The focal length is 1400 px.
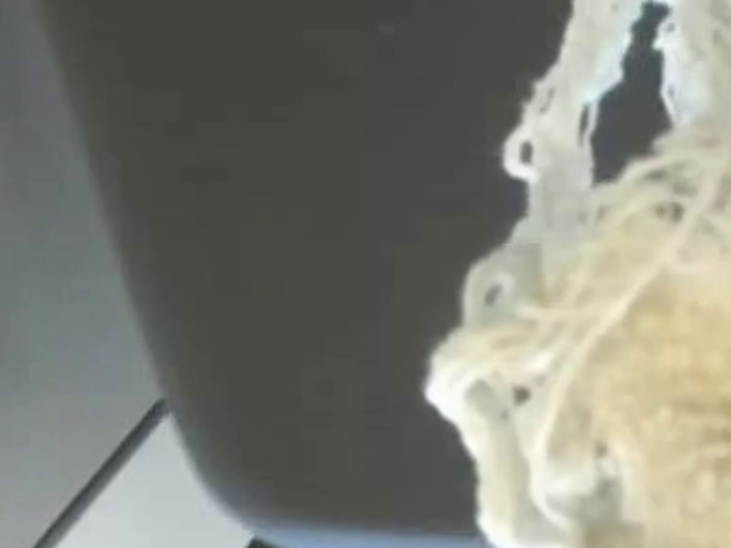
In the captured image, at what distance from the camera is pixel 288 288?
474mm

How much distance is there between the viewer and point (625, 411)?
133mm

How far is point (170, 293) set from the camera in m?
0.496

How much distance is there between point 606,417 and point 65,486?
1.837 ft

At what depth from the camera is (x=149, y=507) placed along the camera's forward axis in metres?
0.725

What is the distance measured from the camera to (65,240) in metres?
0.663

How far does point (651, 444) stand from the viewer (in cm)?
13.1

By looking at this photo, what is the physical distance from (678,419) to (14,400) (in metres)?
0.534

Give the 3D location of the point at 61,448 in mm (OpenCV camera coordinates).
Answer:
(-141, 82, 660)

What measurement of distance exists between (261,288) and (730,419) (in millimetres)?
354

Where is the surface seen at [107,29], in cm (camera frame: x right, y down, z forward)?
(-7.8, -7.4, 44.9)

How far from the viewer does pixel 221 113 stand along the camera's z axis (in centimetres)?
44.9

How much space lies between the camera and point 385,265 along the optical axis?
451mm

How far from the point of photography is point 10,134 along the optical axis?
0.626 metres

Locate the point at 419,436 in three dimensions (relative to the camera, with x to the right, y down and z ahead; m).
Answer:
(0.019, 0.057, 0.482)
